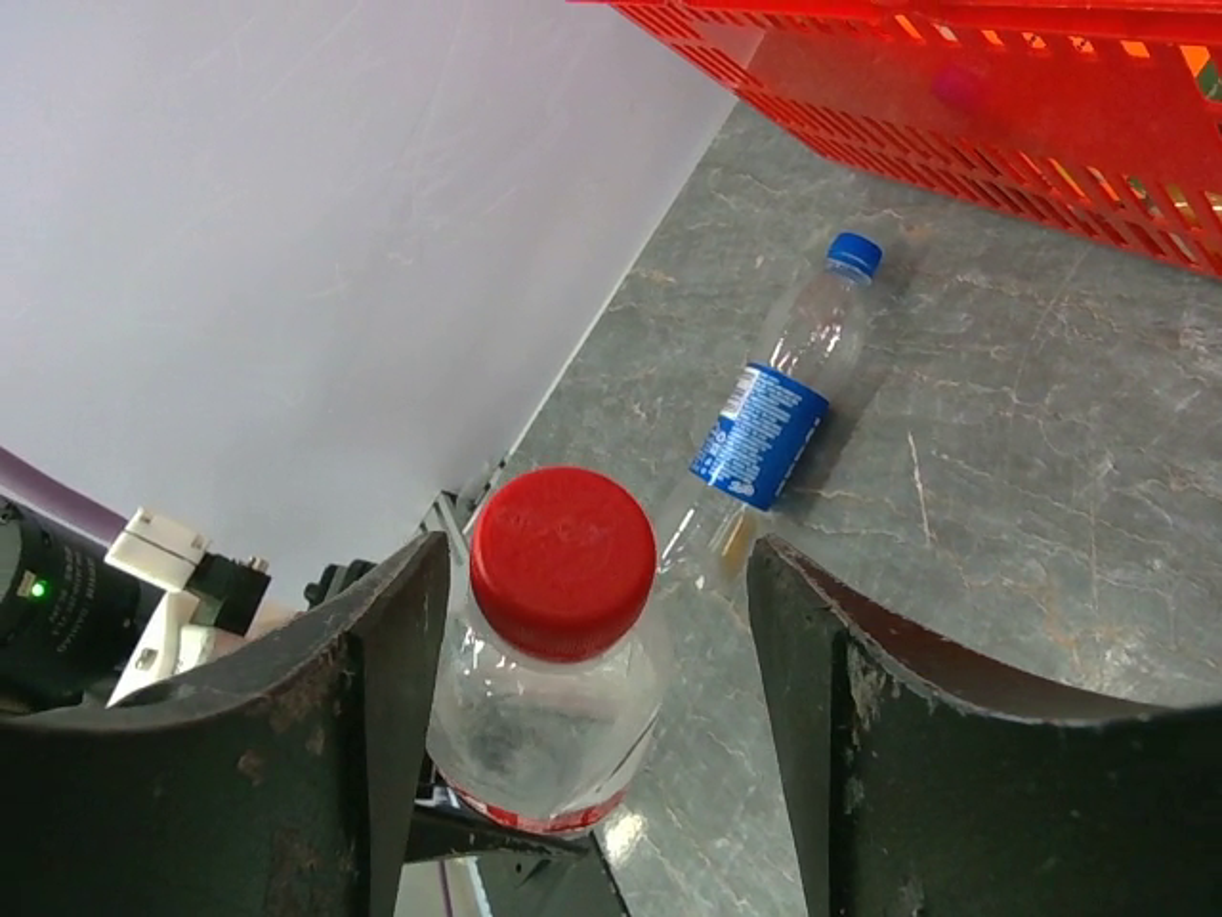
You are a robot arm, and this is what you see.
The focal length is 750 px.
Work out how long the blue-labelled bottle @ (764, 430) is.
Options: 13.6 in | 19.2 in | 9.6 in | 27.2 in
9.6 in
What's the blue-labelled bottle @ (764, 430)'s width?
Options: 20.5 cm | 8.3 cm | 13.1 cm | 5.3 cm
5.3 cm
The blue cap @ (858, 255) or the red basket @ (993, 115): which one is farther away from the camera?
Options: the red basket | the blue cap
the blue cap
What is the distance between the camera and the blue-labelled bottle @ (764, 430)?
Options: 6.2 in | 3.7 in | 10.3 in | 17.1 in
17.1 in
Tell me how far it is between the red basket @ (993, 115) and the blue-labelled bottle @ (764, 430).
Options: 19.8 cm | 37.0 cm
19.8 cm
